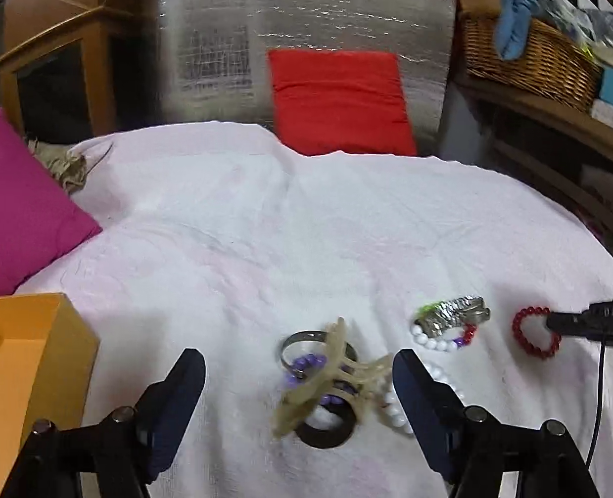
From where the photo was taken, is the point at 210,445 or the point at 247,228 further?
the point at 247,228

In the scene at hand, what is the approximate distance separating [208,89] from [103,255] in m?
0.765

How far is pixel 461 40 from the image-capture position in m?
0.748

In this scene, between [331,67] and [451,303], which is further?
[331,67]

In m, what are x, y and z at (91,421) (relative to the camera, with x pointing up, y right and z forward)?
(-0.127, -0.162, 0.158)

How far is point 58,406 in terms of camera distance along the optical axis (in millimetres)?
132

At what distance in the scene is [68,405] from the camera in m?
0.144

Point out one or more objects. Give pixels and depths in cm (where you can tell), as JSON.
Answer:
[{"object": "red bead bracelet", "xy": [537, 330]}, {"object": "silver foil panel", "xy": [297, 23], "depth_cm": 76.6}, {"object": "red cushion", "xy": [337, 103], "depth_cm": 77.6}, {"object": "metal bangle", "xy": [302, 345]}, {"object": "silver watch", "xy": [450, 315], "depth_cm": 25.6}, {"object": "mixed bead bracelet", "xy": [446, 342]}]

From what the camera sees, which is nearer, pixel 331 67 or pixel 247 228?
pixel 247 228

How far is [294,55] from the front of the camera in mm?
796

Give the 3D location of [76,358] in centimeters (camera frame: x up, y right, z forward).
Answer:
(-8.1, -17.7, 17.2)

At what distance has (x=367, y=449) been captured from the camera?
6.55 inches

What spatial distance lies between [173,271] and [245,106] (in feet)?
2.638

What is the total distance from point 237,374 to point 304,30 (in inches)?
38.47

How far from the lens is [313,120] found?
763 mm

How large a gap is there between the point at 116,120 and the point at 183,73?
27.5 cm

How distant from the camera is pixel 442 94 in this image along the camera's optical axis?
36.43 inches

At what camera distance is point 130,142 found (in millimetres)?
523
